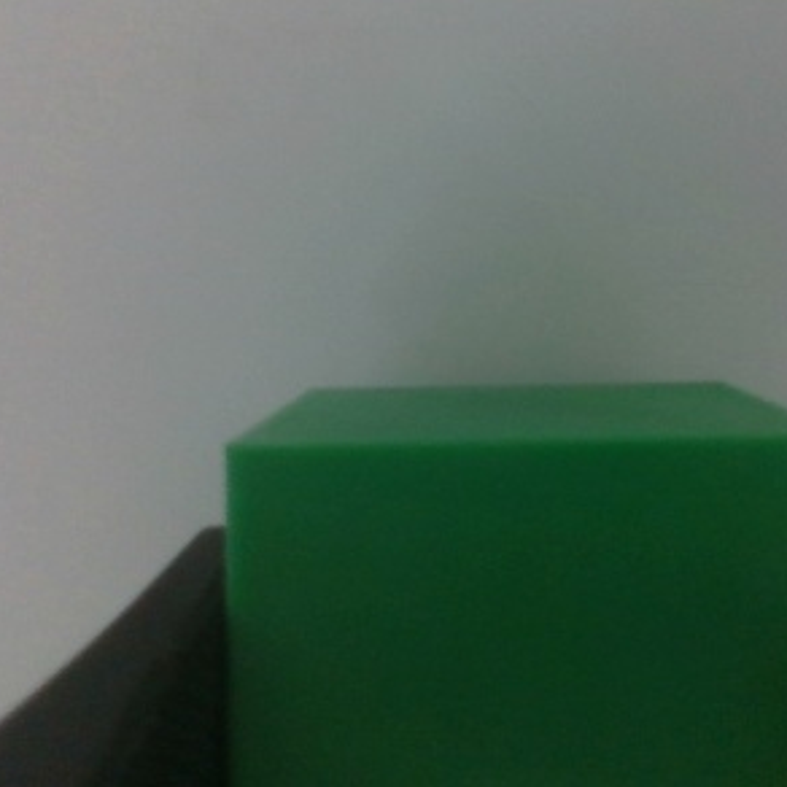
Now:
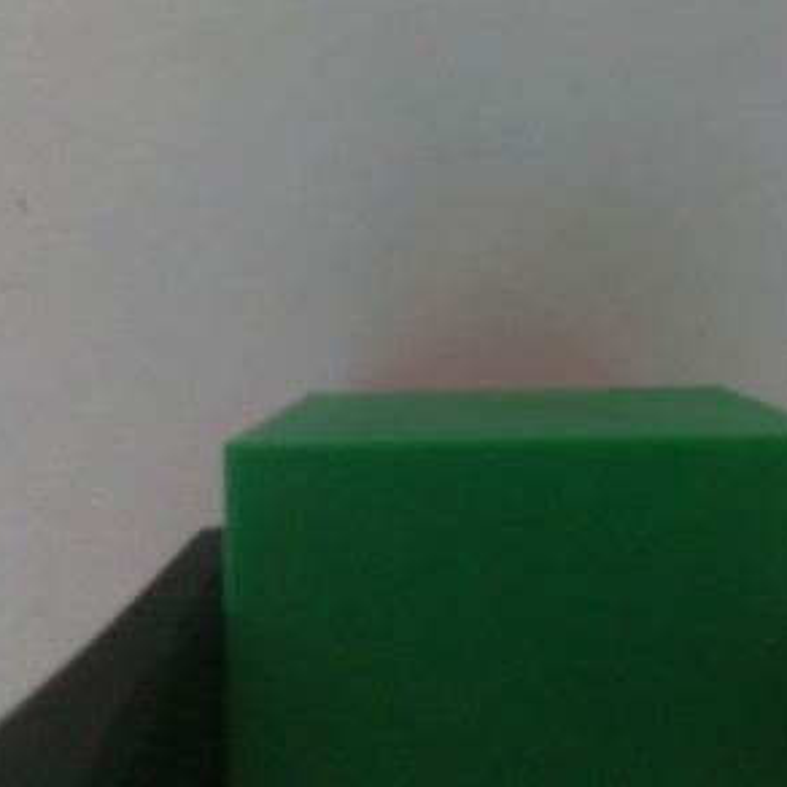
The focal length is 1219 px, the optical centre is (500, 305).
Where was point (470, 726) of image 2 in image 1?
moved
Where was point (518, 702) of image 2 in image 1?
moved
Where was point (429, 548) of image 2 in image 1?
moved
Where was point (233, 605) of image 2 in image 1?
on the gripper
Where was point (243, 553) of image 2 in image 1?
on the gripper
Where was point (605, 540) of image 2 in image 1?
moved
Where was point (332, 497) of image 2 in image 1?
moved
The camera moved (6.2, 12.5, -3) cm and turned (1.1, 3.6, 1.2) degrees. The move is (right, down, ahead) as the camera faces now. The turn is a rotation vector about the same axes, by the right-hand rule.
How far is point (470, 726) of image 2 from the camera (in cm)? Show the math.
Match in image 1: it moved, so can't triangulate
Depth: about 10.6 cm
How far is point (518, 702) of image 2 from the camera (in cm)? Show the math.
Match in image 1: it moved, so can't triangulate
Depth: about 10.6 cm
